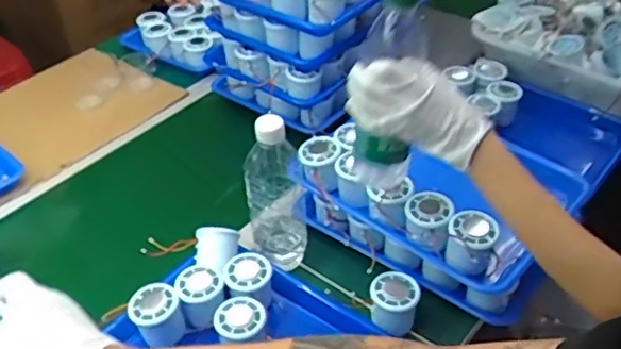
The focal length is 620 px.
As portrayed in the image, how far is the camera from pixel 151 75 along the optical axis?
119.8 cm

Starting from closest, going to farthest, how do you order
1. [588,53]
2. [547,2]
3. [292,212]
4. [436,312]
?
1. [436,312]
2. [292,212]
3. [588,53]
4. [547,2]

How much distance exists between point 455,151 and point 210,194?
29.56 inches

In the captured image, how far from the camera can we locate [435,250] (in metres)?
0.728

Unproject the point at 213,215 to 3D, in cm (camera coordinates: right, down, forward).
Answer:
(-15.8, 6.7, 100.8)

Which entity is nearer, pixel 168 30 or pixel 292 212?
pixel 292 212

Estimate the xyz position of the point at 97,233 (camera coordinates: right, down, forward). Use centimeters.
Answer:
(-47.5, 13.1, 137.9)

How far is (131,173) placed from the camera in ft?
4.290

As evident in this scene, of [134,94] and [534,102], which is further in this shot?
[134,94]

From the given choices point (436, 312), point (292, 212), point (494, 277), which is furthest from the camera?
point (292, 212)

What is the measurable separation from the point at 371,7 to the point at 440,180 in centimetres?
25.4

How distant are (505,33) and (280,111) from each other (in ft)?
1.410

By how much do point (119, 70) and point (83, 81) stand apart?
7.0cm

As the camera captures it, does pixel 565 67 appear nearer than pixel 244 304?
No

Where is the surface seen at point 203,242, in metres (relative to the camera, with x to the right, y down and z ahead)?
(-0.133, 0.084, 0.773)

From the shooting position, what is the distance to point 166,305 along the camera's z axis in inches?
27.69

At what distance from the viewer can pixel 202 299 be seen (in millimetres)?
712

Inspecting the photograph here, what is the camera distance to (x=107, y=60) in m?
1.217

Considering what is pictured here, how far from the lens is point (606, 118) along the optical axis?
102.6 cm

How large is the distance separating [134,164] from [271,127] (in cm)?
69.6

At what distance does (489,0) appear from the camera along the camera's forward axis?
1.134 metres

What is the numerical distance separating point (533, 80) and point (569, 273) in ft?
1.916

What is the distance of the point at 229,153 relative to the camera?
1.188 metres
